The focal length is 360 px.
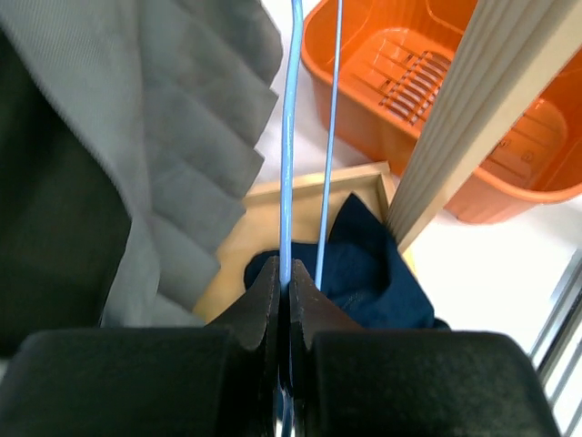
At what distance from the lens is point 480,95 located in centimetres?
16.6

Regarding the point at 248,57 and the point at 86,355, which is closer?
the point at 86,355

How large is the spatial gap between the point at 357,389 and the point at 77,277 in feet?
0.610

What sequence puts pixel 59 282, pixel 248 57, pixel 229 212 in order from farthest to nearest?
1. pixel 229 212
2. pixel 248 57
3. pixel 59 282

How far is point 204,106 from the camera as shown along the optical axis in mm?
326

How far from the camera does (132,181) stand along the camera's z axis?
0.158 m

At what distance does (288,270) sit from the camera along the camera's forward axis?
12.4 cm

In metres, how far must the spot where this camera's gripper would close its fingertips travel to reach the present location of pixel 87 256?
0.108

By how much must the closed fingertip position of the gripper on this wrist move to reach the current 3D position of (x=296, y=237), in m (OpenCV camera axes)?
(0.009, 0.004, 0.388)

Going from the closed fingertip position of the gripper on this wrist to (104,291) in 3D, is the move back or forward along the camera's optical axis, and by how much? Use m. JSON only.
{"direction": "forward", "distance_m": 0.031}

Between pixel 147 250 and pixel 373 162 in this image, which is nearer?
pixel 147 250

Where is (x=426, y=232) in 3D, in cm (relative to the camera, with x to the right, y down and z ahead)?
(19.8, 1.6, 52.4)

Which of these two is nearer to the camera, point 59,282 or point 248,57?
point 59,282

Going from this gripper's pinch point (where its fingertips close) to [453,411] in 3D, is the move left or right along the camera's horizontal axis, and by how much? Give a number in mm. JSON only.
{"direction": "right", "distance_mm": 16}

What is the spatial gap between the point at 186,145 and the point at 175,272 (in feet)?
0.423

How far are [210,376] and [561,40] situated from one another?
0.505 feet

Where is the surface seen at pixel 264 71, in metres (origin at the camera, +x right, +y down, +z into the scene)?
(-0.033, -0.178, 0.418)

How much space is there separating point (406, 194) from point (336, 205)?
22.4cm

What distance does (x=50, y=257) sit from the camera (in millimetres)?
172

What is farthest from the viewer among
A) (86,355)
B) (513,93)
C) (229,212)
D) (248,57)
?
(229,212)

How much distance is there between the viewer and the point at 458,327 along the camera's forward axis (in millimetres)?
481

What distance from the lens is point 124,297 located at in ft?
0.550

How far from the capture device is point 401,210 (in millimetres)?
351

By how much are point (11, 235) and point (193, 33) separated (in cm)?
20.5

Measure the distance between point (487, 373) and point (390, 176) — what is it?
1.627ft

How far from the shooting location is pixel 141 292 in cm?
16.5

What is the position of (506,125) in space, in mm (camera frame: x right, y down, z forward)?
(104, -47, 171)
